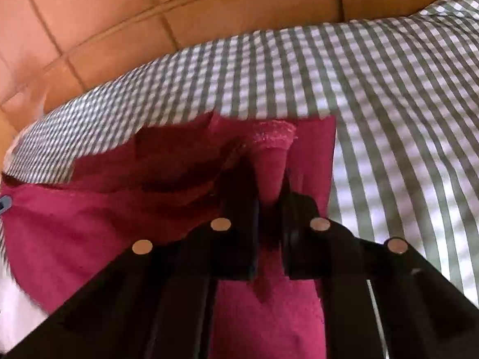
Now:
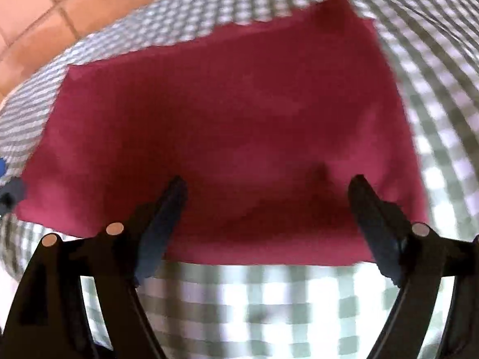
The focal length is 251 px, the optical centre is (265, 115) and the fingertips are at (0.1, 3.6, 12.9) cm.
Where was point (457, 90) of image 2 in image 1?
[403, 197]
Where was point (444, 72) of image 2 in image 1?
[396, 175]
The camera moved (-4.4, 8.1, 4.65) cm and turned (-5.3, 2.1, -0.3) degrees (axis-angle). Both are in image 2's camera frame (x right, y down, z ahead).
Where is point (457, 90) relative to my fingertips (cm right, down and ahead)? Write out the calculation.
In image 1: (403, 197)
Lens distortion: too large to triangulate
Depth by eye: about 17.5 cm
Right of the camera: about 17.1 cm
Down from the camera: about -2.2 cm
Offset = (right, down, depth) - fingertips = (17.1, -2.2, 17.5) - (0.1, 3.6, 12.9) = (17.0, -5.8, 4.6) cm
If I closed now, would that point be between the fingertips? no
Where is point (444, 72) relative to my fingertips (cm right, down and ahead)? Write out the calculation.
In image 1: (396, 175)
Lens distortion: too large to triangulate
Depth by eye: about 19.3 cm
Right of the camera: about 17.2 cm
Down from the camera: about -4.1 cm
Offset = (right, down, depth) - fingertips = (17.2, -4.1, 19.3) - (0.1, 3.6, 12.9) = (17.1, -7.7, 6.4) cm
If I closed now, would that point be between the fingertips? no
